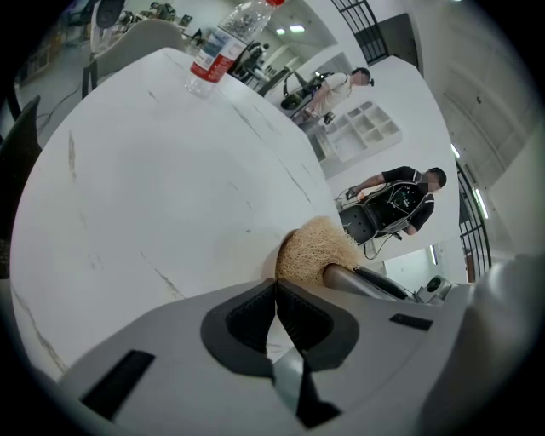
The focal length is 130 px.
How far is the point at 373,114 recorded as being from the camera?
5.248 ft

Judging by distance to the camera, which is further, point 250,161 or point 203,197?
point 250,161

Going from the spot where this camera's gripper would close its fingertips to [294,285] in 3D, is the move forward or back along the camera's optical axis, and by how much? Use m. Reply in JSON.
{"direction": "back", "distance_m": 0.019}

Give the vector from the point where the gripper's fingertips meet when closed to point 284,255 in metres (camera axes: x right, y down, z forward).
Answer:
(0.002, -0.015, 0.008)

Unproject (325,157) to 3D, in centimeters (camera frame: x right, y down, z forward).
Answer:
(81.7, -91.2, 185.2)

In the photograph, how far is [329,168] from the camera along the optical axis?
2082mm

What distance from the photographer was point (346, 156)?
200.5 cm

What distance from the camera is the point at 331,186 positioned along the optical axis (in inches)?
89.65

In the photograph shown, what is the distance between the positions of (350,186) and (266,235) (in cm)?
238.0

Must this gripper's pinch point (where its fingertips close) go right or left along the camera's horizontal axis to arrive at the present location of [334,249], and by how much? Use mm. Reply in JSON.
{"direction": "right", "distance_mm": 50}

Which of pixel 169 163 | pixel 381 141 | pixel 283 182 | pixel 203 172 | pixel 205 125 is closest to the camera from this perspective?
pixel 169 163

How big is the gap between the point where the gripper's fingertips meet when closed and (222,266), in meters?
0.060

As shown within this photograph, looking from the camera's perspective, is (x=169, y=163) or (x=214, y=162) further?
(x=214, y=162)

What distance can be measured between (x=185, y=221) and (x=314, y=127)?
2484 mm

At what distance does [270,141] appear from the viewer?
0.290 m

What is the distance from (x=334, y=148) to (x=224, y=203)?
7.654 ft

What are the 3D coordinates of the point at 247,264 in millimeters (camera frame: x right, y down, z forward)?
(-31, 56, 139)

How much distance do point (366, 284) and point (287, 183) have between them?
231 millimetres

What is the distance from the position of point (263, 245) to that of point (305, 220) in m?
0.139

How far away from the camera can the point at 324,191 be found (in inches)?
18.04

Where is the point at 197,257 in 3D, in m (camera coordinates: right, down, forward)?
(-0.070, 0.039, 0.104)

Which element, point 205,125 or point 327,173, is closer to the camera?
point 205,125

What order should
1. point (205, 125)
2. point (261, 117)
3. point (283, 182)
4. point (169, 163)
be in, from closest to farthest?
1. point (169, 163)
2. point (205, 125)
3. point (283, 182)
4. point (261, 117)

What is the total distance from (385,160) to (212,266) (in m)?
2.622

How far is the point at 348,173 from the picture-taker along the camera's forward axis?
2078 millimetres

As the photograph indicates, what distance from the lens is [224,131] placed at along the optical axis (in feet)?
0.614

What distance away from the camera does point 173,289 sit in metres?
0.079
